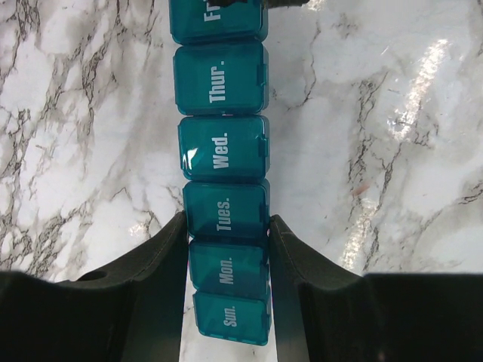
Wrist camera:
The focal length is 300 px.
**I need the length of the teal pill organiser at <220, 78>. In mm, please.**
roughly 38 mm

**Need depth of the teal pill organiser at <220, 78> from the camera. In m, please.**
roughly 0.115 m

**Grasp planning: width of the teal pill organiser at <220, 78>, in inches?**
roughly 1.1 in

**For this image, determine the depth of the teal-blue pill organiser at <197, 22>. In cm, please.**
roughly 11.3 cm

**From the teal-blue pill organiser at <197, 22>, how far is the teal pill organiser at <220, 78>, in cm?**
roughly 2.3 cm

